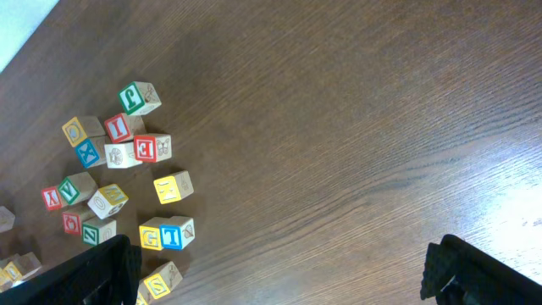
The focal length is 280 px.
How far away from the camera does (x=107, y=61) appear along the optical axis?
355 millimetres

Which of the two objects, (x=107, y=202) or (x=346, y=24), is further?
(x=107, y=202)

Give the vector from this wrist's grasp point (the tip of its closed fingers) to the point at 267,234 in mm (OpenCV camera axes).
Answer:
(-1, 66, 241)

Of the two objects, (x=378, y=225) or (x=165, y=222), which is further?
(x=165, y=222)

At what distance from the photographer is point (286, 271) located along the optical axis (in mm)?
337

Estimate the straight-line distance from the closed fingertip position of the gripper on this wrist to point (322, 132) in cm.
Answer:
21.8

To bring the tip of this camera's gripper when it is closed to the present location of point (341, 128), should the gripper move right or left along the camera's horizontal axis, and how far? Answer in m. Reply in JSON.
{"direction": "right", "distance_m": 0.078}

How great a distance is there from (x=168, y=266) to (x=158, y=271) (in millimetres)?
16

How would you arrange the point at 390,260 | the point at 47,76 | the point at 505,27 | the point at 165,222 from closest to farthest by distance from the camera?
the point at 505,27 → the point at 390,260 → the point at 165,222 → the point at 47,76

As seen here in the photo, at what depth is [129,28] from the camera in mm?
338

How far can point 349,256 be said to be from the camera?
0.313 meters

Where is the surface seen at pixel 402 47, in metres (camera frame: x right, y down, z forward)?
(0.130, -0.100, 0.264)

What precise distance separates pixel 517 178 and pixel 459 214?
6.0 centimetres

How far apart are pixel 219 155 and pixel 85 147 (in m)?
0.176

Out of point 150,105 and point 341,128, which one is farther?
point 150,105

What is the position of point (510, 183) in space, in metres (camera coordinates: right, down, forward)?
(0.230, 0.030, 0.259)

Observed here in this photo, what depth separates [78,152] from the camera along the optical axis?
1.160ft

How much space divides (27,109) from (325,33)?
441 mm

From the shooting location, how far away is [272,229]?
0.332m

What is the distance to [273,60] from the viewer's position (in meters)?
0.298

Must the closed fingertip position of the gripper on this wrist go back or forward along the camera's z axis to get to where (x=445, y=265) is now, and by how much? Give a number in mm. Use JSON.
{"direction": "back", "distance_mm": 17}

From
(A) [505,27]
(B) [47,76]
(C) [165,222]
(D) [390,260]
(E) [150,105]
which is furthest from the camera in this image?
(B) [47,76]

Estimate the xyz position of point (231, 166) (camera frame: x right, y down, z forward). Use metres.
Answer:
(-0.045, 0.018, 0.333)

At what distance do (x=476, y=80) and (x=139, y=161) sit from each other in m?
0.379

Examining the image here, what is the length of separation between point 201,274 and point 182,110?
0.222m

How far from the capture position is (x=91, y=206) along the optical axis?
36.1 cm

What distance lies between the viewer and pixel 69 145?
396 mm
